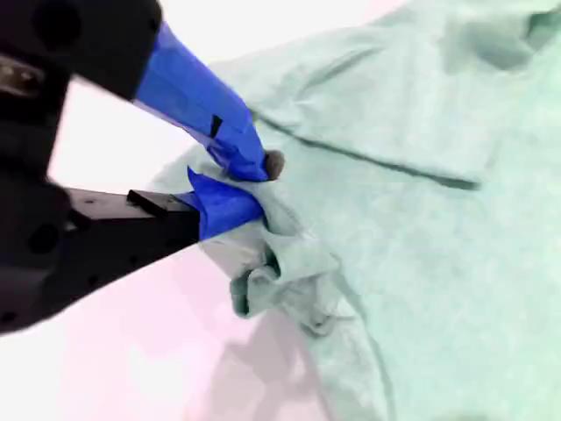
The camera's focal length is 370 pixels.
Q: The surface at x=126, y=182 is how far from the surface at x=176, y=331? No need to be exact. Spell it out.
A: Fourteen centimetres.
Q: Of the surface at x=126, y=182 and the surface at x=176, y=331, which lies nearer to the camera?
A: The surface at x=176, y=331.
Q: From the camera, how far is the surface at x=179, y=341? No need to be exact. Spell it out.
A: Twenty-six centimetres.
